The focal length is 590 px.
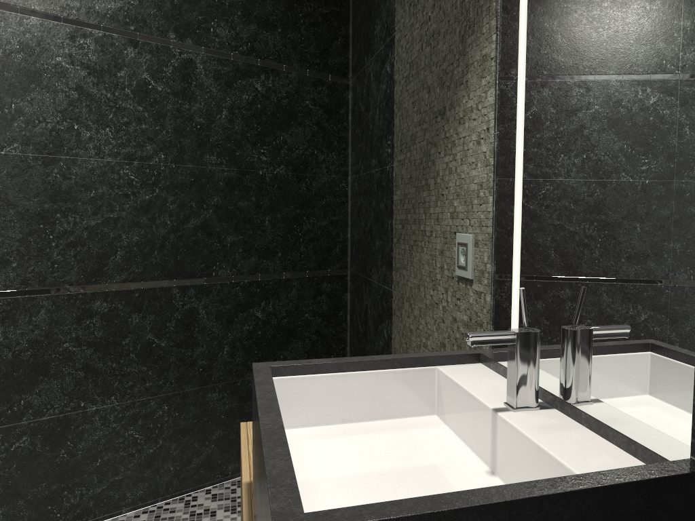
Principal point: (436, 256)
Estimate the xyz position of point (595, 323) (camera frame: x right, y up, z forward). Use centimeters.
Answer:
(28, -12, 106)

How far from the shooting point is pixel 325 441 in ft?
4.36

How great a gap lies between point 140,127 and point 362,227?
3.81 feet

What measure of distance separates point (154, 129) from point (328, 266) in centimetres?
118

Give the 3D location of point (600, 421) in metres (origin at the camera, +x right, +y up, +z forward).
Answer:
(0.29, -0.29, 1.05)

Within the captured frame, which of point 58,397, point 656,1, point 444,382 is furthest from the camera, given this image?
point 58,397

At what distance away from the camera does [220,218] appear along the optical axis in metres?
2.99

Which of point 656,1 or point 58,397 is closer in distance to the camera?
point 656,1

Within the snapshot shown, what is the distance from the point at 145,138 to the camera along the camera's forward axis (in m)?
2.71

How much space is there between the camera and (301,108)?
3284 mm

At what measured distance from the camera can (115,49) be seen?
8.54 feet

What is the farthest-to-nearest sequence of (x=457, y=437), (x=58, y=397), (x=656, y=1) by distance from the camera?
(x=58, y=397) → (x=457, y=437) → (x=656, y=1)

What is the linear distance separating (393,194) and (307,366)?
1.30 meters

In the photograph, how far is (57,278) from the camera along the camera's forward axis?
2497mm

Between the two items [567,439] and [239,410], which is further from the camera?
[239,410]

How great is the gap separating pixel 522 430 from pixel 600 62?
26.4 inches

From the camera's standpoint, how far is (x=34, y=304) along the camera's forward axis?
244 centimetres

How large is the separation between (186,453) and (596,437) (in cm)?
252

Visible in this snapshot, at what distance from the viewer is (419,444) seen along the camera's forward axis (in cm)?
133

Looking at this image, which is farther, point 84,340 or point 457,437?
point 84,340

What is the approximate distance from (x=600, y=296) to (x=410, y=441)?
0.58m

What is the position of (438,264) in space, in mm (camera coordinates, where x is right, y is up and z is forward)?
(6, -30, 2018)

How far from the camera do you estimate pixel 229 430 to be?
10.2 feet
